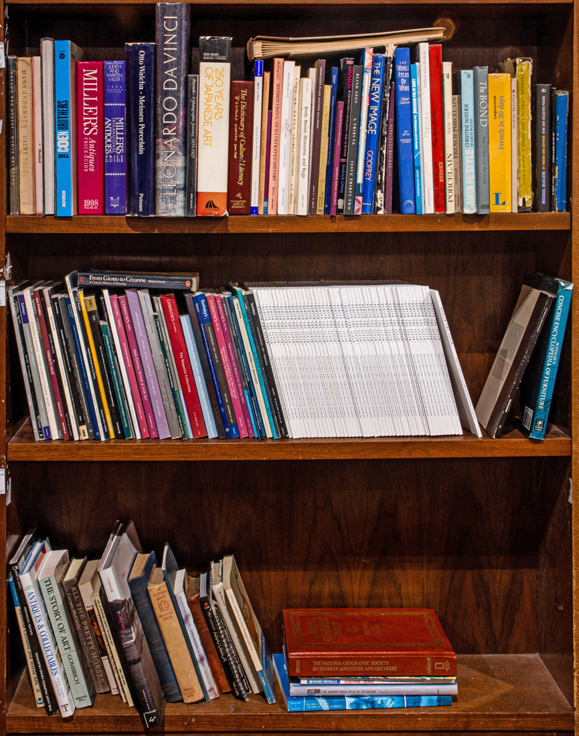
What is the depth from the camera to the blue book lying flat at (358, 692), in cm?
125.8
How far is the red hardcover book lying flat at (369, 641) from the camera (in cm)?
127.7
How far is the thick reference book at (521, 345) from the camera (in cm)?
124.5
